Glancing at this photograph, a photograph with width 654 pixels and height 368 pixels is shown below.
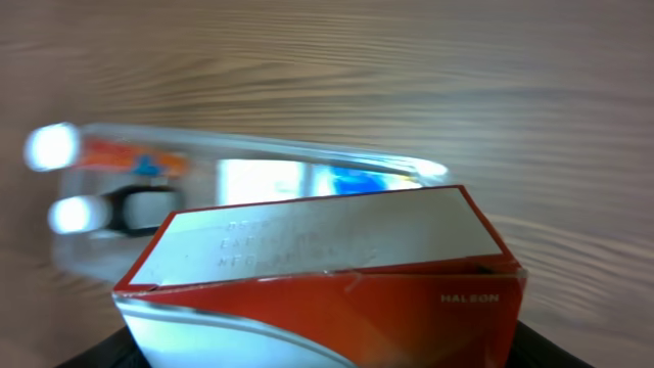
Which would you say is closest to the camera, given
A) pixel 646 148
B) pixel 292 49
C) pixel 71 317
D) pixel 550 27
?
pixel 646 148

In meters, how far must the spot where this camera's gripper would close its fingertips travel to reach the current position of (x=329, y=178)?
0.215

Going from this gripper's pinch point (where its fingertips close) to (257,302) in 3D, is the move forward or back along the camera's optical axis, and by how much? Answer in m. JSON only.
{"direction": "back", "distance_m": 0.035}

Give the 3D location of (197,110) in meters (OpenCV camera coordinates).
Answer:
(-0.144, -0.082, 0.376)

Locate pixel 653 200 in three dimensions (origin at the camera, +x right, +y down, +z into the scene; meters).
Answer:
(0.266, 0.015, 0.266)

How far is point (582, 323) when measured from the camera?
0.274 metres

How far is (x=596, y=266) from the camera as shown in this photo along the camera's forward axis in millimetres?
273

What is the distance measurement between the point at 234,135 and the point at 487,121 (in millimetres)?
255

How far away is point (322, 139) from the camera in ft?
1.108

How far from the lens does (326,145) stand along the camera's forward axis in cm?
33.6

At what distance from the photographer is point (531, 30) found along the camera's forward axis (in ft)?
0.961

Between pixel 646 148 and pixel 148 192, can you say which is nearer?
pixel 646 148

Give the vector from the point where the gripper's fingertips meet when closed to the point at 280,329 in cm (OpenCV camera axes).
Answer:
(-0.8, -0.7, -3.2)

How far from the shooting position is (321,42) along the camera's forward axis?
34.3 cm

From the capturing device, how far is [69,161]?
261 millimetres

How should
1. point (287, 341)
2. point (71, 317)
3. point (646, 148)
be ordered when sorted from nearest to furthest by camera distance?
point (287, 341), point (646, 148), point (71, 317)

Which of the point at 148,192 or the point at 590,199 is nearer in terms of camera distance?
the point at 590,199

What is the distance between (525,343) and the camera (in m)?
0.060

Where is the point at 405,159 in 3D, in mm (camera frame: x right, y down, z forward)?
(77, -22, 316)

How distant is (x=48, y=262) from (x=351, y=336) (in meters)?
0.514

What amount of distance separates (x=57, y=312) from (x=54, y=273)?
4.9 centimetres

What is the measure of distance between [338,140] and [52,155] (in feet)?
0.778

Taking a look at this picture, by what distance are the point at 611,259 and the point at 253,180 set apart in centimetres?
31.1

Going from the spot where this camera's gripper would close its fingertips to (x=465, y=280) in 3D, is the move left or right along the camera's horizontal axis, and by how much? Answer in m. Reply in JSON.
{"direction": "right", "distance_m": 0.024}

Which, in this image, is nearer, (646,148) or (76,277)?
(646,148)

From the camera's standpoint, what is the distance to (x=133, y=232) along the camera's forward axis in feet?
1.091

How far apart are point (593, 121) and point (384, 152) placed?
17.6cm
